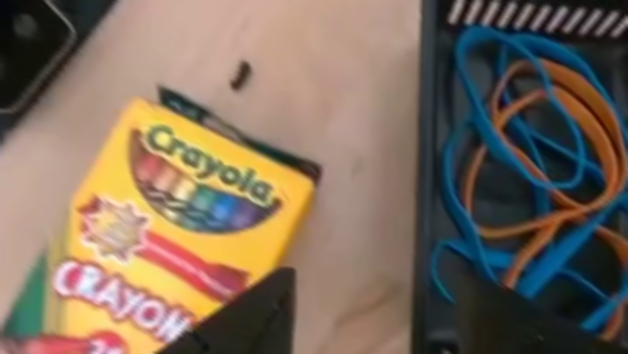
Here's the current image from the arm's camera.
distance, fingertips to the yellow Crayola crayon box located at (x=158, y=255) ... 9.6 cm.
